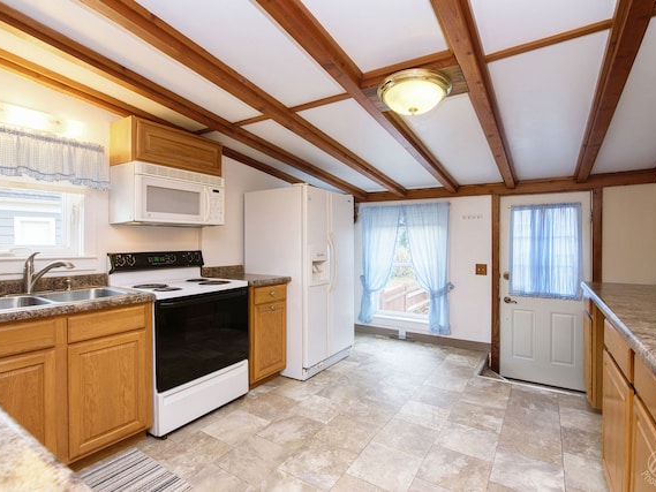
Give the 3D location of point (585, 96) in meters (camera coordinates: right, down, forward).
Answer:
(1.49, -0.87, 2.09)

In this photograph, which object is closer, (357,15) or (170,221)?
(357,15)

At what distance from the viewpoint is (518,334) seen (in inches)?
159

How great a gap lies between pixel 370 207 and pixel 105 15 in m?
3.70

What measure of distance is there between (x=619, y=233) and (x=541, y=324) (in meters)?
1.19

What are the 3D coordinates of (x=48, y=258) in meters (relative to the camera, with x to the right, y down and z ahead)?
(-1.83, 0.08, 2.27)

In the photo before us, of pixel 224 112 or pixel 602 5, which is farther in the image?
pixel 224 112

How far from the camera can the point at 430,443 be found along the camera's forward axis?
87.8 inches

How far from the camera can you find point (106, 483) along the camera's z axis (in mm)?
1796

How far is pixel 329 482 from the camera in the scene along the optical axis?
1.85m

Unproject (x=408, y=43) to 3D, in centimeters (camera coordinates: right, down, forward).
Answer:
(39, -99, 173)

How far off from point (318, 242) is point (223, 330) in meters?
1.22

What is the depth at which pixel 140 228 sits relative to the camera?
110 inches

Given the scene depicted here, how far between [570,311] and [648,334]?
3045 mm

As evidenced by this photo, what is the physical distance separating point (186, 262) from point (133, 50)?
1.70m

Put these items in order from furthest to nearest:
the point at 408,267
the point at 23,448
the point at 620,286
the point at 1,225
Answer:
the point at 408,267 > the point at 620,286 > the point at 1,225 > the point at 23,448

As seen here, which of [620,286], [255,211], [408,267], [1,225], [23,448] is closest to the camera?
[23,448]

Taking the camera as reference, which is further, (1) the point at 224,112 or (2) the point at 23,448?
(1) the point at 224,112

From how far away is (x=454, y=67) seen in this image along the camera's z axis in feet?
6.00

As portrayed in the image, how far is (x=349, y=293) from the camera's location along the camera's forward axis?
155 inches

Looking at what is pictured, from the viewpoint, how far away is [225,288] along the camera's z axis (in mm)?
2608

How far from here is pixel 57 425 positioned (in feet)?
5.77

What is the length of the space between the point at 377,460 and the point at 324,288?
168 cm
